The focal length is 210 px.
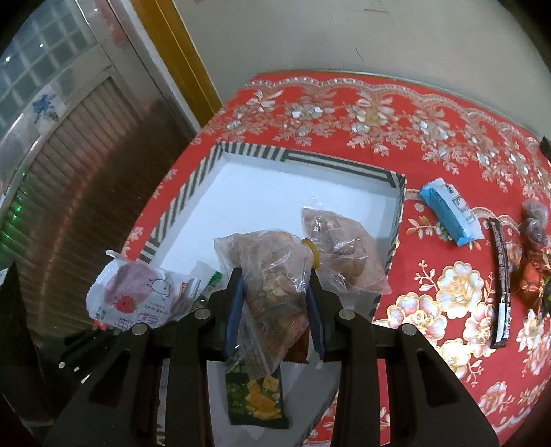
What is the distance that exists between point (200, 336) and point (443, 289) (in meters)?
0.20

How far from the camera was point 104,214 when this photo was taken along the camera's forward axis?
1.249 feet

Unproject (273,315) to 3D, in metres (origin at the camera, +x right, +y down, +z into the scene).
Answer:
(0.000, 0.046, 0.101)

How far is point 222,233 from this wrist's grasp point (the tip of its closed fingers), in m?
0.11

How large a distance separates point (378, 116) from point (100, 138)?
1.778ft

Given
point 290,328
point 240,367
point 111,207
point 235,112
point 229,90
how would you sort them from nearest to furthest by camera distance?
1. point 290,328
2. point 240,367
3. point 235,112
4. point 111,207
5. point 229,90

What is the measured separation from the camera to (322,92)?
324 millimetres

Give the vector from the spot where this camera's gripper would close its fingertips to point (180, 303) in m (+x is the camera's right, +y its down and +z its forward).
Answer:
(-0.072, 0.024, 0.015)

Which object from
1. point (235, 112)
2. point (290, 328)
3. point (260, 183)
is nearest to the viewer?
point (290, 328)

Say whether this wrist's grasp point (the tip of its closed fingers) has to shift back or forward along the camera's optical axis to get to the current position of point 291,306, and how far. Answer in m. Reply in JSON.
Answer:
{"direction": "back", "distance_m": 0.028}

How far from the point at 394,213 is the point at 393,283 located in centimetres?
6.7

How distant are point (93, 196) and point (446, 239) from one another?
0.61 m

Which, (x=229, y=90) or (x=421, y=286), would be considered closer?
(x=421, y=286)

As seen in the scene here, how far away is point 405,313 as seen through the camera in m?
0.14

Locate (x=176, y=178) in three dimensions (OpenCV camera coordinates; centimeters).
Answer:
(-14.8, -7.1, 29.7)

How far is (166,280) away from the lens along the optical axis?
13.6cm

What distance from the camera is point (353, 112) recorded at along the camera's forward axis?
0.28m

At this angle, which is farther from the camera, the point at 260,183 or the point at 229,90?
the point at 229,90

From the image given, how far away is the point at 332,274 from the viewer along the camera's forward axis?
12.3 centimetres

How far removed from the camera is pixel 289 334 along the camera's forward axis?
9.8 centimetres

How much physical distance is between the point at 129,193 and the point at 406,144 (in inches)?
22.49

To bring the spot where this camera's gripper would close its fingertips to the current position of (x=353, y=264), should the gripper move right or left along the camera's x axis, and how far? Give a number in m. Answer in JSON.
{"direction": "right", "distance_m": 0.045}

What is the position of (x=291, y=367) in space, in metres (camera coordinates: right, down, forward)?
(0.015, 0.117, 0.145)

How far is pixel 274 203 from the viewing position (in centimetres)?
22.6

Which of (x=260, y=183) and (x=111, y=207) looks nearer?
(x=260, y=183)

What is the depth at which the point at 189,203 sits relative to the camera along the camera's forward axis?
0.798 ft

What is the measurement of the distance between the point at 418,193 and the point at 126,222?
1.918 ft
